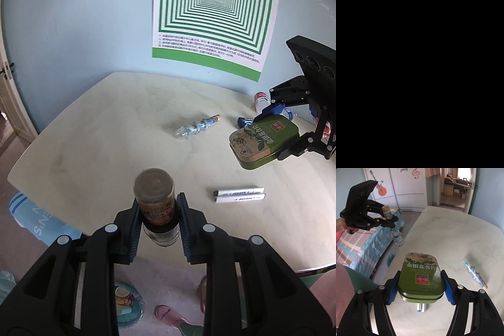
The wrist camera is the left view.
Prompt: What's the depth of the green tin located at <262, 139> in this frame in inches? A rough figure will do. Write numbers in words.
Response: Six inches.

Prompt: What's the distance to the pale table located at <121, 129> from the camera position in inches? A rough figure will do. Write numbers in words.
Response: Fifteen inches.

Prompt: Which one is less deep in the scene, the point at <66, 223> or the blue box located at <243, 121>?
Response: The point at <66, 223>.

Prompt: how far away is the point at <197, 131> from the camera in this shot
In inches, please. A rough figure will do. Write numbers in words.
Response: Fifteen inches.

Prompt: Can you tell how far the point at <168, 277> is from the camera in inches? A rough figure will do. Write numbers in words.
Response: Thirty-one inches.

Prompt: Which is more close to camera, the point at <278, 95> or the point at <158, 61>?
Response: The point at <278, 95>.

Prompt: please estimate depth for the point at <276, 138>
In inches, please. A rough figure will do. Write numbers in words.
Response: Six inches.

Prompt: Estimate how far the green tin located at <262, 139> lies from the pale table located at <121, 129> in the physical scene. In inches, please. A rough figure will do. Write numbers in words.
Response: Thirteen inches.

